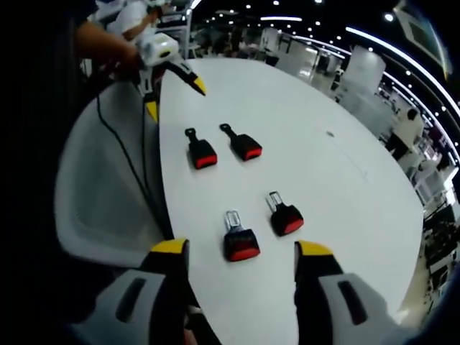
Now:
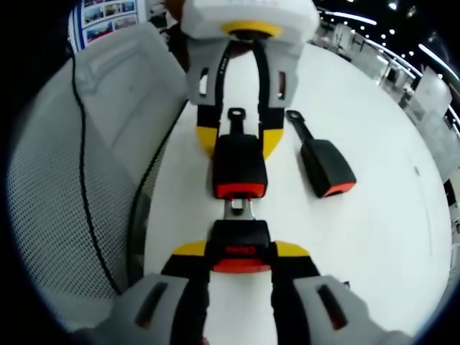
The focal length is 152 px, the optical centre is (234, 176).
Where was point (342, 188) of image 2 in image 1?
[254, 153]
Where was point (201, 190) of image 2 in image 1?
[187, 171]
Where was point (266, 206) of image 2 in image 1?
[219, 170]
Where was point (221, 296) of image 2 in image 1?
[212, 213]
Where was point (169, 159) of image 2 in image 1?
[163, 162]
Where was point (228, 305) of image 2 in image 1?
[218, 216]
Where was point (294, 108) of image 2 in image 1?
[224, 121]
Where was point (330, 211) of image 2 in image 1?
[253, 165]
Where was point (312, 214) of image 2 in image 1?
[243, 168]
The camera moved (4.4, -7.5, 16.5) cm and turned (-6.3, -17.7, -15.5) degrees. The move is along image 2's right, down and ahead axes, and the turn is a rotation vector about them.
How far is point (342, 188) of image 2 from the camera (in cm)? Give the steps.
Match in image 1: (254, 153)
Lens distortion: too large to triangulate
Estimated depth ≈ 14.2 cm
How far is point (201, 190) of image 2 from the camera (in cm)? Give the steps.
Match in image 1: (187, 171)
Lens distortion: small
With the camera's turn undone = (187, 171) rotated by (6.3, 17.7, 15.5) degrees = (240, 149)
Shift in y = 149 − 190 = -41 px
Pixels from centre = 149 − 176 = -27 px
Depth = (focal length × move down − pixels from centre × move ahead) ÷ shift = (152 × (-7.5) − (-27) × 16.5) ÷ (-41) = (-1140 − (-445.5)) ÷ (-41) = -694.5 ÷ (-41) = 16.9 cm
